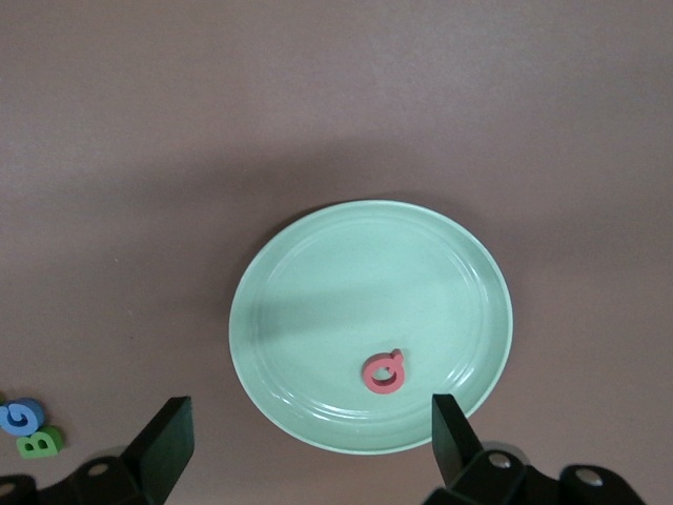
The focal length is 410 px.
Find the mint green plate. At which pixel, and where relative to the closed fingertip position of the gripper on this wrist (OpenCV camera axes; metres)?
(347, 284), offset (0.017, -0.038, 0.129)

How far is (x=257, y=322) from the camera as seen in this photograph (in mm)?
297

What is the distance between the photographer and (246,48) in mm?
251

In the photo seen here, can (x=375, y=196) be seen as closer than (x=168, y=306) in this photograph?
Yes

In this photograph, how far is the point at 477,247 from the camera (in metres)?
0.275

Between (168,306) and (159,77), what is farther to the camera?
(168,306)

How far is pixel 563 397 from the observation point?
328 mm

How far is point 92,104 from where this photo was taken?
260mm

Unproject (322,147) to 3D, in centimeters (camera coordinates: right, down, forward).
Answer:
(-1.1, -7.0, 26.9)

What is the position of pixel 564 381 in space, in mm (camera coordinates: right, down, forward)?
(180, 102, 323)

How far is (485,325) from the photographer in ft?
0.970

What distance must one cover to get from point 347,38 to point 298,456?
1.057 ft

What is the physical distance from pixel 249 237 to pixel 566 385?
0.902 feet

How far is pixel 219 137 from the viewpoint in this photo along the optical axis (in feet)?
0.876

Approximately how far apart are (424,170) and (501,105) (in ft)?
0.207

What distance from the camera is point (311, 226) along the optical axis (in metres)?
0.273

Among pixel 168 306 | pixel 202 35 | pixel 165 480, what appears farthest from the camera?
pixel 168 306

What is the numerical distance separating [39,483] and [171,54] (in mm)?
376
